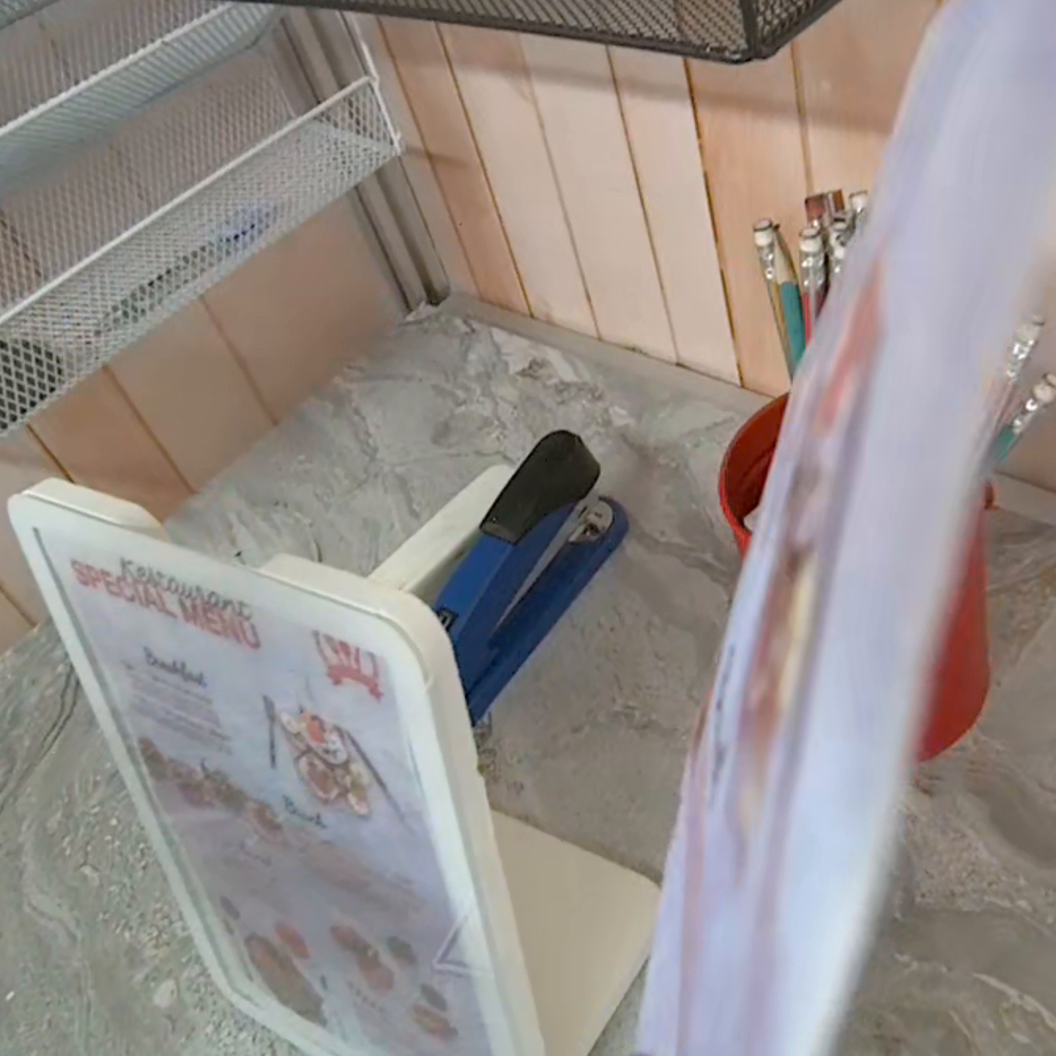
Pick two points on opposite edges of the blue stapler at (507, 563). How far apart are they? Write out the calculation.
Physical size ≈ 5.7 cm
Endpoints: (474, 537), (566, 609)
Size in pixels = √((566 - 474)² + (609 - 537)²) = 117 px
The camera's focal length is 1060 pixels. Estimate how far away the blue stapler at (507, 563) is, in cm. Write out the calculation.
Distance = focal length · physical size / size in pixels = 1060 · 5.7 / 117 = 51.6 cm
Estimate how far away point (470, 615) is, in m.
0.481
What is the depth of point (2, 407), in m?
0.507
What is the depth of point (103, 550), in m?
0.299
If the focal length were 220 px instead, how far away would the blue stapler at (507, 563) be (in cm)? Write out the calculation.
Distance = focal length · physical size / size in pixels = 220 · 5.7 / 117 = 10.7 cm
